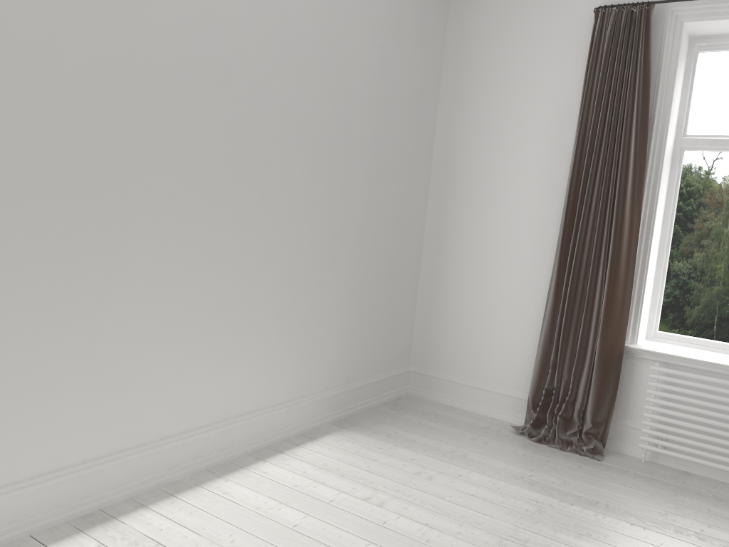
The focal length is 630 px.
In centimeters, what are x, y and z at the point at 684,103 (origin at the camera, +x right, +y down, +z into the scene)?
(201, -107, 397)

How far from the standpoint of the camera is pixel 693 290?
13.1 ft

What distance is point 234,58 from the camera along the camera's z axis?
9.49ft

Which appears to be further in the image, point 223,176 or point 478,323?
point 478,323

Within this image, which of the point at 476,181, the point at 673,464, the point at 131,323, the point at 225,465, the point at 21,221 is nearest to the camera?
the point at 21,221

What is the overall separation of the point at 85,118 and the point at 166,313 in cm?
88

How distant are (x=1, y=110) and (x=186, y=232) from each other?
898 mm

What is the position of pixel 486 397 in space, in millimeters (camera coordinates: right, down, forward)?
(852, 867, 4405)

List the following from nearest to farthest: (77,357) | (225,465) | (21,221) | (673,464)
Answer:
(21,221), (77,357), (225,465), (673,464)

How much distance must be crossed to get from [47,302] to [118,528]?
924 millimetres

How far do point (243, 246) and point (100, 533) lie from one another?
1386mm

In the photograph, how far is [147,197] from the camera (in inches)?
102

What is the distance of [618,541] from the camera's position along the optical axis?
2.77 meters

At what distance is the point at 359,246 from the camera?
13.0 ft

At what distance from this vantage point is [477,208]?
4415mm

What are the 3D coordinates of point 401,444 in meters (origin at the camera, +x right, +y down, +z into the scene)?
(0.21, 0.99, 3.68)

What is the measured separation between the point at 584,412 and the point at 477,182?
5.51 ft

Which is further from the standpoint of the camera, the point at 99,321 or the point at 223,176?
the point at 223,176

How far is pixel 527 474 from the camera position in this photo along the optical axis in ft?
11.2

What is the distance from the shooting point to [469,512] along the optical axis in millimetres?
2901

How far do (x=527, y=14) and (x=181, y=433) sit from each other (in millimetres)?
3368

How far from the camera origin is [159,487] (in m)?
2.84
